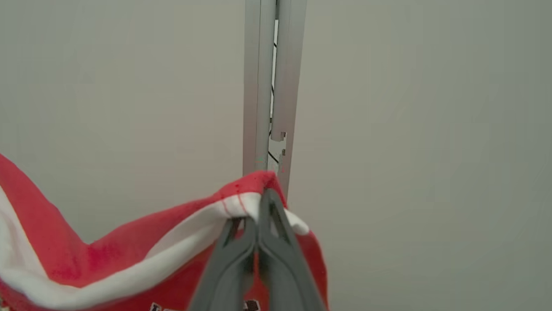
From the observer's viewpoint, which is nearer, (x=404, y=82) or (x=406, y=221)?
(x=404, y=82)

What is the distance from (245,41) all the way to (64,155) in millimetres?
374

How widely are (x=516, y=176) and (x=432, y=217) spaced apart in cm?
11.0

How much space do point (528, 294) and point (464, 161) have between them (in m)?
0.228

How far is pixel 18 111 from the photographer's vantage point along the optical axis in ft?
1.607

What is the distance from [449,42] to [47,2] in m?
0.547

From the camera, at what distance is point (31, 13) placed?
43.3 cm

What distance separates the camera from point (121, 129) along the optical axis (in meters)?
0.467

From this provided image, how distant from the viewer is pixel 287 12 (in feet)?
1.259

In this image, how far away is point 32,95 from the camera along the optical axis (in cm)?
47.5

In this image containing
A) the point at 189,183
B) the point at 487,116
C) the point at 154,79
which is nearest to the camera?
the point at 487,116

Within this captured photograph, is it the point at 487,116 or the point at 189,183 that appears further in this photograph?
the point at 189,183

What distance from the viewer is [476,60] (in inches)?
14.40

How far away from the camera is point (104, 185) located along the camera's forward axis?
19.87 inches

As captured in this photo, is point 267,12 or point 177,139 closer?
point 267,12

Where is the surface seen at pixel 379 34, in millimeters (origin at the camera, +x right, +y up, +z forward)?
(122, 144, 377)

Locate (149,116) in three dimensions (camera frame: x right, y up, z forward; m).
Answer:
(-0.194, 0.060, 0.452)

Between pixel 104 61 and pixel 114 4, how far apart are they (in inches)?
3.18

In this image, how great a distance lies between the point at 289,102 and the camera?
0.418m

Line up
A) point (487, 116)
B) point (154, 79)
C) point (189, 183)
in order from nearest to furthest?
point (487, 116) → point (154, 79) → point (189, 183)

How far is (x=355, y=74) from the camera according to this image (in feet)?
1.297

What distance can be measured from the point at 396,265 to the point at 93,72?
1.795ft

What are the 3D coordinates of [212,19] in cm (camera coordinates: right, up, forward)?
(-8.4, 17.6, 39.7)
